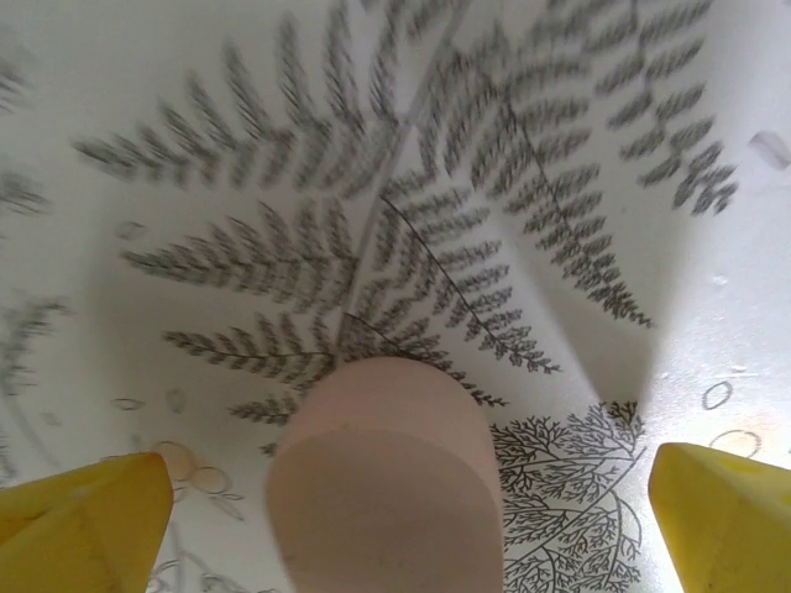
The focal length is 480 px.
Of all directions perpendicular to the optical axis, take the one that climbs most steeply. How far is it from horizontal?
Approximately 28°
